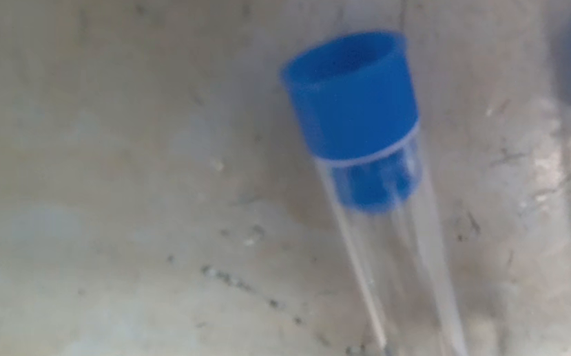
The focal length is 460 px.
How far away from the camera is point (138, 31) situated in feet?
0.223

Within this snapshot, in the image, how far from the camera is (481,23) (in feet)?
0.185

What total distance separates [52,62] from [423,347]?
74mm

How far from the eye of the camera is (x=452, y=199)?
7.2 centimetres

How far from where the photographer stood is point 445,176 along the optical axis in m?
0.070

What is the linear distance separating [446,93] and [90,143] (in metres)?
0.053

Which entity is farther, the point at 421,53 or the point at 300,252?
the point at 300,252

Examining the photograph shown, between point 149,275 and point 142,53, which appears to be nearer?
point 142,53

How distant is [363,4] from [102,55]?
0.118 feet

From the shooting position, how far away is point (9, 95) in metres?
0.077

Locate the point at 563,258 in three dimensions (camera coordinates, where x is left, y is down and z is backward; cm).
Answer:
(-4.9, 1.4, -7.4)

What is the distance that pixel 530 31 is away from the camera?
5.5 cm

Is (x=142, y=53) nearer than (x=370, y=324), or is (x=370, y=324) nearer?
(x=142, y=53)

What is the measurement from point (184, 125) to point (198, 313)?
3.6cm

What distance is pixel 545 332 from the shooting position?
0.084 metres

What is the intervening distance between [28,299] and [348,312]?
5.5 centimetres

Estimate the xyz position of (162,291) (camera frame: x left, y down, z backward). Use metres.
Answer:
(0.019, 0.018, -0.093)

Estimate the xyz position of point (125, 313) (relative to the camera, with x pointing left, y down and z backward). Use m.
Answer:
(0.026, 0.022, -0.098)

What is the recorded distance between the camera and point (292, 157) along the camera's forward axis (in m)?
0.074

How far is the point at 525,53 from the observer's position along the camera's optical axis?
0.057 metres

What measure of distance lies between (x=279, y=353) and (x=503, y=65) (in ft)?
0.221
